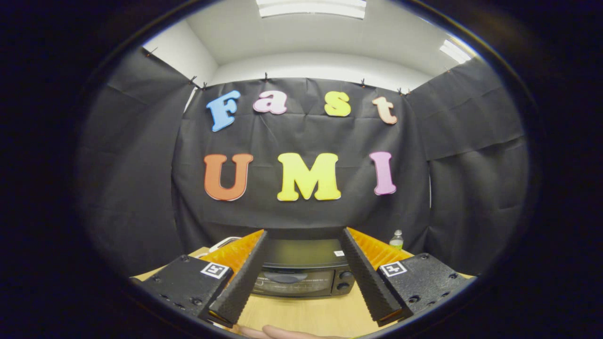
Measured from the camera, the closed toaster oven at [301, 270] is 0.321 m away.
The actual distance between point [411, 244] and the closed toaster oven at [301, 270] is close to 0.900 m.
Taking depth into account, point [281, 154] and point [374, 161] are 0.562 m apart.
The distance of point [225, 148] from point [357, 224] is about 0.959 m.
In this image, the depth of point [225, 148] is roughly 0.857 m.
By my estimate, point [411, 244] is 0.735 m from the camera.
